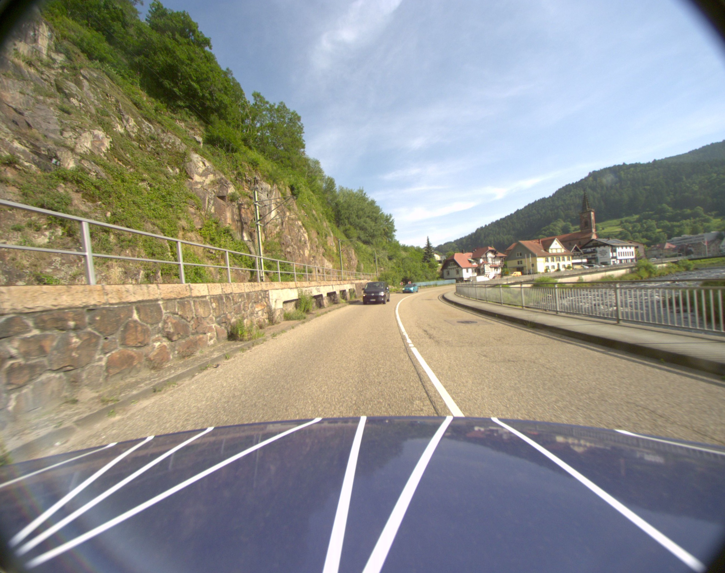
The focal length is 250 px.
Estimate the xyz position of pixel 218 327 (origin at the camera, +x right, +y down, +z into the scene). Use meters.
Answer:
(-3.92, 1.03, 6.85)

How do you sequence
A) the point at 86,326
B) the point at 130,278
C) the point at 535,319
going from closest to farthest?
the point at 86,326 < the point at 535,319 < the point at 130,278

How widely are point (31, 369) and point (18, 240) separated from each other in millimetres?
10323

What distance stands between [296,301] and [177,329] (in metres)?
7.56

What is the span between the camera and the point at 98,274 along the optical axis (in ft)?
33.8

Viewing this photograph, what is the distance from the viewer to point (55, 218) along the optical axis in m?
9.88

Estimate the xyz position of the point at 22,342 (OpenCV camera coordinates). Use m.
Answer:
(-4.02, 0.62, 3.00)

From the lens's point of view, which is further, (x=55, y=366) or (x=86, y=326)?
(x=86, y=326)

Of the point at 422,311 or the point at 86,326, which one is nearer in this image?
the point at 86,326

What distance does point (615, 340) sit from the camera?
20.2 feet

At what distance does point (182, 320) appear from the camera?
562 centimetres

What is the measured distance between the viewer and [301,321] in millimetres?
11530

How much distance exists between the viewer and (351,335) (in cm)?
870

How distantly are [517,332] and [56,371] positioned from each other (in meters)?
10.7

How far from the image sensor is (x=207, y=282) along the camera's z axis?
16.9 metres

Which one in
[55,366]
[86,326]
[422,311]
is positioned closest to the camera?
[55,366]

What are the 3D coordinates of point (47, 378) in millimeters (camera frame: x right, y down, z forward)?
(-3944, 1103, 3171)

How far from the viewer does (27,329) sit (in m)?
3.06

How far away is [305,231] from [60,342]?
31.8 meters

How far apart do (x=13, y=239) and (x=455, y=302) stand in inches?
904

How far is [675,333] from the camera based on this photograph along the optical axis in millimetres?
5684

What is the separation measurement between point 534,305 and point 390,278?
114 feet
